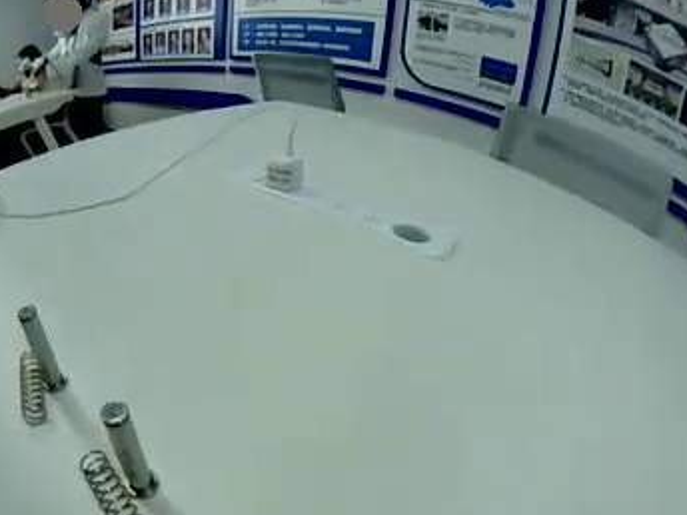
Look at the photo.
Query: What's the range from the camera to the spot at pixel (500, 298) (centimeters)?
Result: 36.5 cm
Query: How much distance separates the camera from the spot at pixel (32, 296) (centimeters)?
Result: 27.5 cm
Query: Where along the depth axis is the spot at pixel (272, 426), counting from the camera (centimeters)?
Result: 20.8 cm
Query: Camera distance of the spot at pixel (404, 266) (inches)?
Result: 15.2 in
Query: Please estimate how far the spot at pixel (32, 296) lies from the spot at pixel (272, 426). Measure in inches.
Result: 9.2 in
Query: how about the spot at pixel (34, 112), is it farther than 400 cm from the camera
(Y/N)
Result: N
